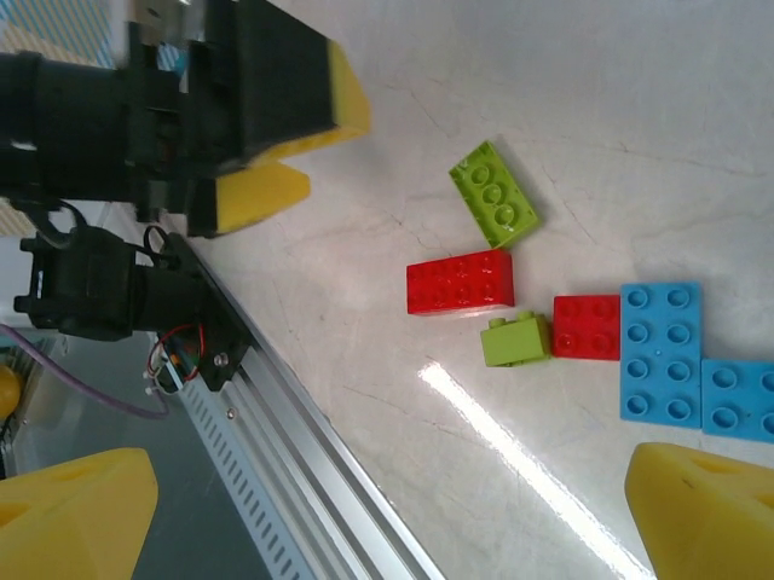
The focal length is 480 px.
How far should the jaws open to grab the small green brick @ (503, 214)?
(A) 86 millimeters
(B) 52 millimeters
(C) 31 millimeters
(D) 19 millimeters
(C)
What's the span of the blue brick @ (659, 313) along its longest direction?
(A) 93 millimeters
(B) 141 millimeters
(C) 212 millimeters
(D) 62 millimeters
(D)
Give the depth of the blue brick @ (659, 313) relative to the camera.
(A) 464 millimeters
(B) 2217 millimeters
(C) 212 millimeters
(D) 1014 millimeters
(C)
